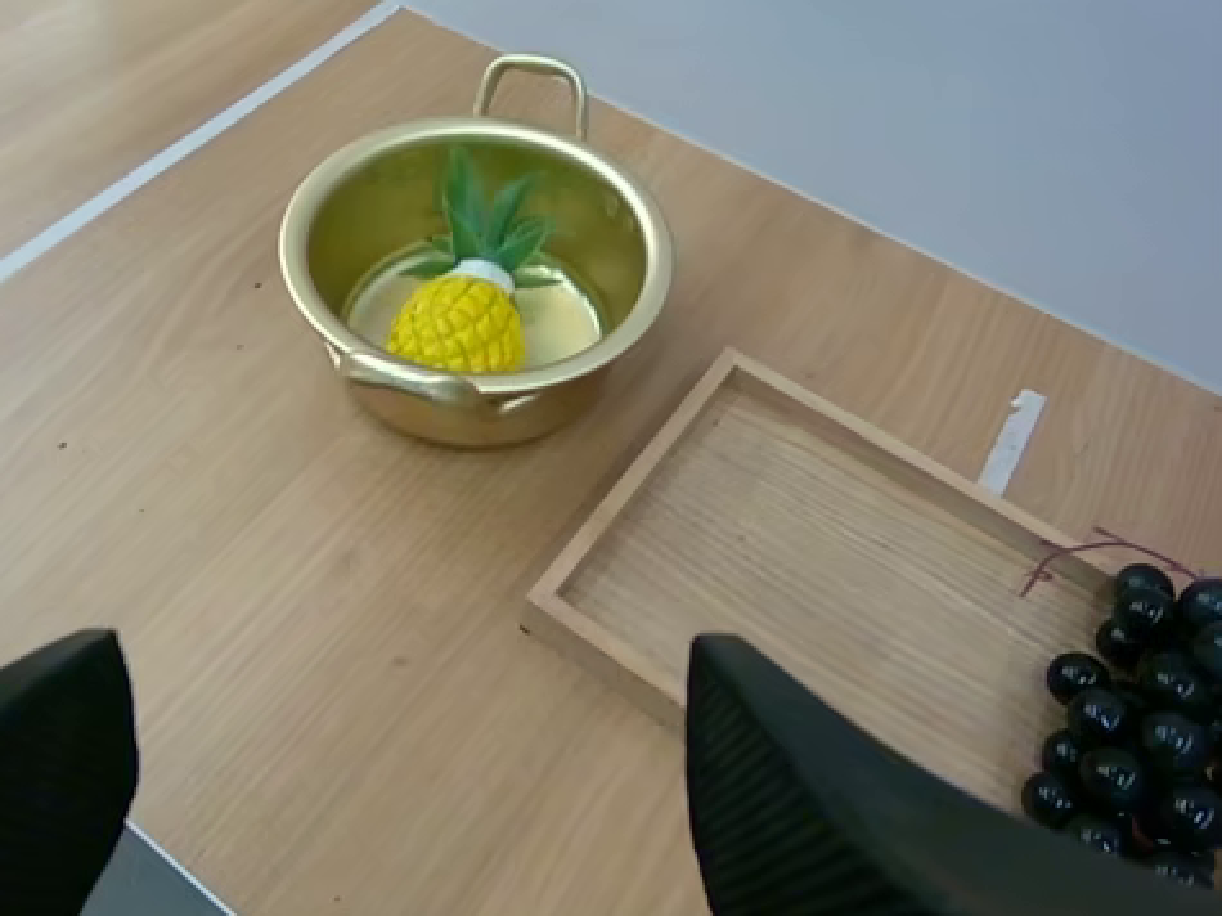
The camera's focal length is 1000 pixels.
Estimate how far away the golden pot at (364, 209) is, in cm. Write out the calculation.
Actual span ≈ 16.0 cm
Edge pixels: (399, 124), (571, 417)
Span in the image = √((571 − 399)² + (417 − 124)²) = 340 px
Depth = focal length × actual span / span in the image = 1000 × 16.0 / 340 = 47.1 cm
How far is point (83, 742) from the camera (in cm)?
10.3
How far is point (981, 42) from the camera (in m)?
0.450
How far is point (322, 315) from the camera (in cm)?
39.3
